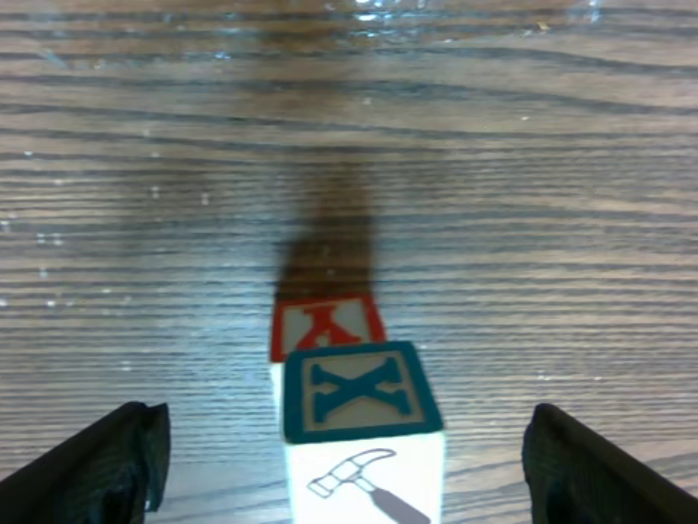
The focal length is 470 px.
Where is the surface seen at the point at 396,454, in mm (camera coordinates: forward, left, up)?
(88, -9, -36)

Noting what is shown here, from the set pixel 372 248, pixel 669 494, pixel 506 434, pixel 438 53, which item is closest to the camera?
pixel 669 494

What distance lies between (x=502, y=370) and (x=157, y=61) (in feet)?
0.45

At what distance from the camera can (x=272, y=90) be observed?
0.376 feet

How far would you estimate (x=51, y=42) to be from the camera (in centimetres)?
10.5

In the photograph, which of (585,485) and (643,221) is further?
(643,221)

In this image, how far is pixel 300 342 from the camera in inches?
4.73

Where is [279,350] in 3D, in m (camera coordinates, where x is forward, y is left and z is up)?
(0.117, 0.017, -0.022)

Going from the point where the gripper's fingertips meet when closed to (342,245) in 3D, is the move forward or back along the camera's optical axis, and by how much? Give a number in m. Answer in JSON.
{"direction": "forward", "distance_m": 0.039}

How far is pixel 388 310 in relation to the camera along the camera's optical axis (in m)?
0.14

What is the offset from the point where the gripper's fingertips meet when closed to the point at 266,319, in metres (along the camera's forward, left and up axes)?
(0.047, 0.020, 0.017)

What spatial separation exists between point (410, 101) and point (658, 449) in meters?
0.16

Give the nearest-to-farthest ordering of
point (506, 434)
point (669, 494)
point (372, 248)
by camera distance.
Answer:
1. point (669, 494)
2. point (372, 248)
3. point (506, 434)

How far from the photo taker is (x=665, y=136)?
0.13 metres

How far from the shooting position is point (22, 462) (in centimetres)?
15.6

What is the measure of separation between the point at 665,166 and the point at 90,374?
17.9 centimetres

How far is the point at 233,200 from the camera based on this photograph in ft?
0.41

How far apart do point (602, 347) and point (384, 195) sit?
91mm

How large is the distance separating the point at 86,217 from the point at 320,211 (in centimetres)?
6.3

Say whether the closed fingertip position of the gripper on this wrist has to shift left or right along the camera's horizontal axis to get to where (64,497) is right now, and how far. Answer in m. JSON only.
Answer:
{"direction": "left", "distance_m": 0.037}

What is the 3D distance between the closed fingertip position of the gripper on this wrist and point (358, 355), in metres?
0.02

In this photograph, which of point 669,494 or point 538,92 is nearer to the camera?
point 669,494

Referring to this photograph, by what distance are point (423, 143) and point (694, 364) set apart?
0.12 m

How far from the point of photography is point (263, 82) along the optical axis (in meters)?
0.11

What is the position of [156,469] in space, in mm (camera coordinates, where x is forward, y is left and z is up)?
(98, 41, -44)

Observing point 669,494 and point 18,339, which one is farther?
point 18,339

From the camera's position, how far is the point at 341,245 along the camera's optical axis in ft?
0.44
